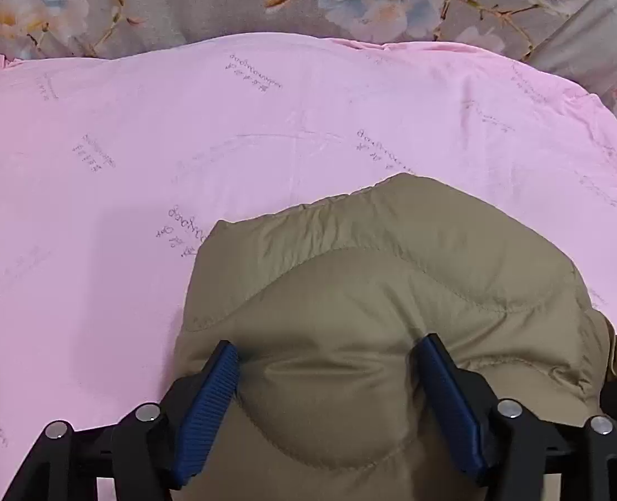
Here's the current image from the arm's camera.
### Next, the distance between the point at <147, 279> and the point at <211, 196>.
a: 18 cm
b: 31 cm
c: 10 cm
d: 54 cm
c

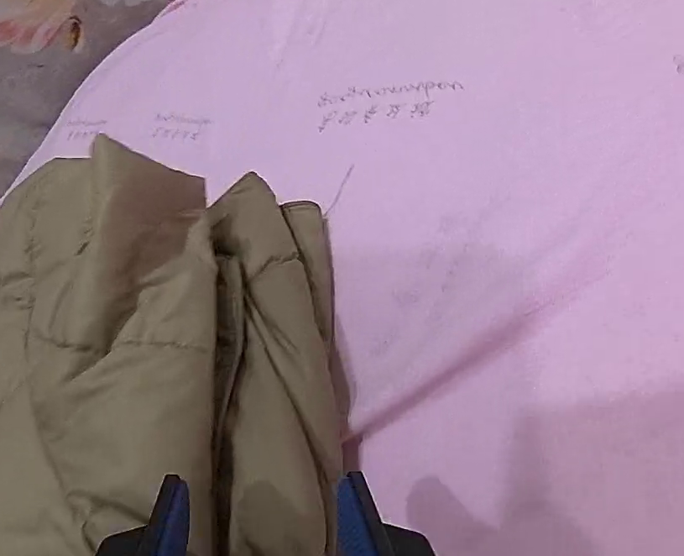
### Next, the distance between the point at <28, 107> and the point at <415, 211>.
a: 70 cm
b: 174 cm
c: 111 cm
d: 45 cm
a

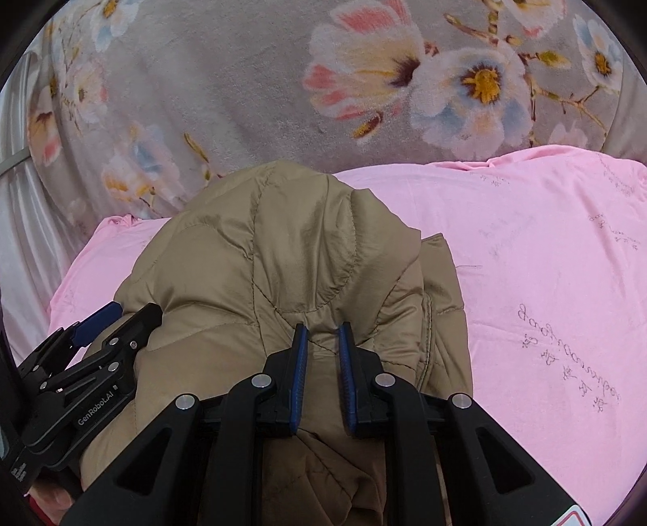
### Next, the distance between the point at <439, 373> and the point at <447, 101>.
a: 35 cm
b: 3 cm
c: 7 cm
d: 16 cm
a

